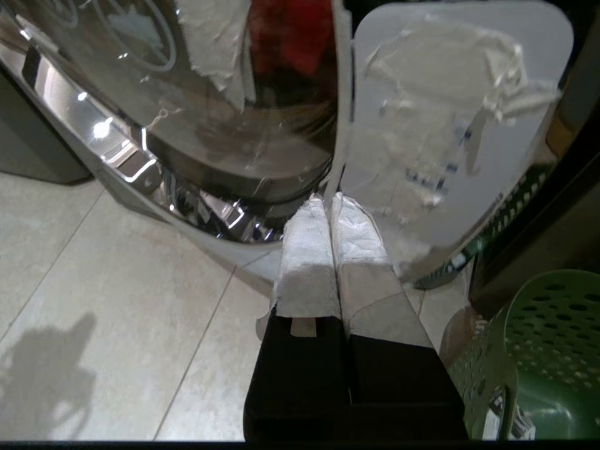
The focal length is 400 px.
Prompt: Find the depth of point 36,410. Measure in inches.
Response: 25.3

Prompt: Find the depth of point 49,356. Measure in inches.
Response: 26.9

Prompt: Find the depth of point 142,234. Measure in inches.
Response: 31.2

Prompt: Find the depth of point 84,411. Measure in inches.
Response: 25.2

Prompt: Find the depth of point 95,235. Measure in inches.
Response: 31.2

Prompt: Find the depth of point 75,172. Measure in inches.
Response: 31.9

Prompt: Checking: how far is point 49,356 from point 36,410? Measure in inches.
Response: 3.4

